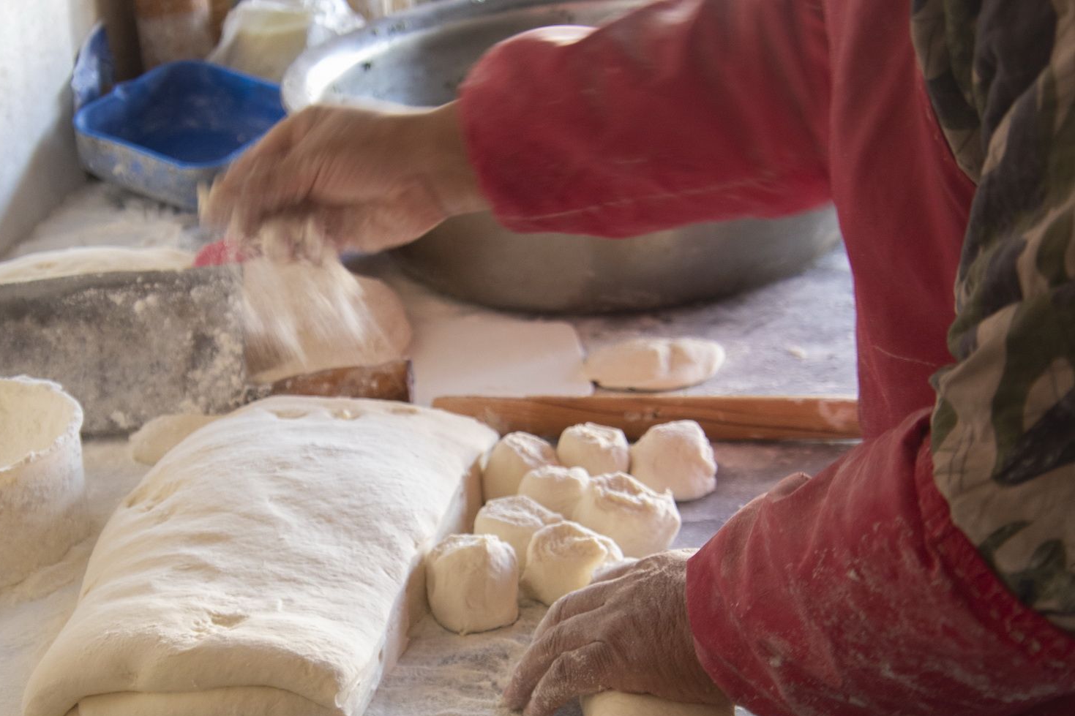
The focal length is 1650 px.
[request] Checking: how far is the dough scraper from my camera right now, in centimeters? Return JSON.
[reply] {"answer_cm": 104.6}
